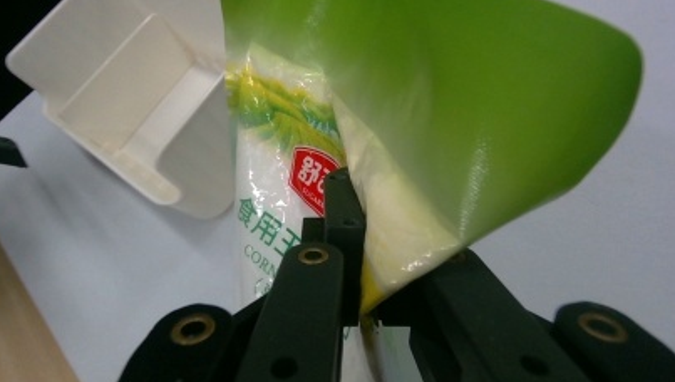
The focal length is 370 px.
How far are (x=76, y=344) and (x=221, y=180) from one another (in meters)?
0.171

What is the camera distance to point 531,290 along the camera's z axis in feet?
0.644

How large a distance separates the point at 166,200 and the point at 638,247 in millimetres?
276

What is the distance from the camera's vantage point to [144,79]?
0.349 meters

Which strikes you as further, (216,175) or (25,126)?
(25,126)

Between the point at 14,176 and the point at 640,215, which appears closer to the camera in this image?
the point at 640,215

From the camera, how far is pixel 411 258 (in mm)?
74

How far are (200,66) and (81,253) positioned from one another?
0.690 ft

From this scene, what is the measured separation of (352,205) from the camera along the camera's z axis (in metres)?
0.087

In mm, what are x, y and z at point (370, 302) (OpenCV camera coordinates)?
(7, 24, 79)

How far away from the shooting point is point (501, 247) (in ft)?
0.694

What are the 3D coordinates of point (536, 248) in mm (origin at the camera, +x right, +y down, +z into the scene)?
(113, 33, 205)

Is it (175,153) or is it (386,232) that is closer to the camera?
(386,232)

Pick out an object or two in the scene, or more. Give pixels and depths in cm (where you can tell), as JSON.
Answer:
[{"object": "tray", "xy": [128, 113], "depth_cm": 35.0}, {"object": "bag", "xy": [453, 94]}]

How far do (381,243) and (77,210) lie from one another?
0.370 metres

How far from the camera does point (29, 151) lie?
42.2 centimetres

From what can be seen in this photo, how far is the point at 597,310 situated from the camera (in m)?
0.060

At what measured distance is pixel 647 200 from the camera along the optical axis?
19.7 centimetres
